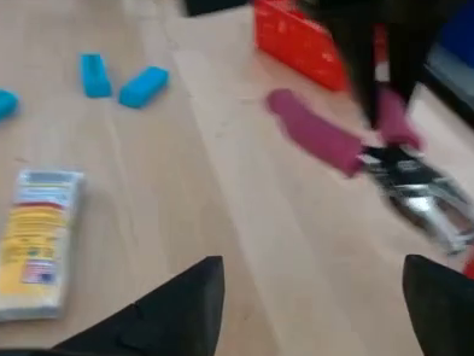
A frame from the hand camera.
If this photo were rotated 360 degrees, which side would the packet at pixel (25, 245) be on, left or right?
Left
If you stood in front of the camera, facing it, which way, right or left, would you turn your head to look straight at the packet at pixel (25, 245)?
Right
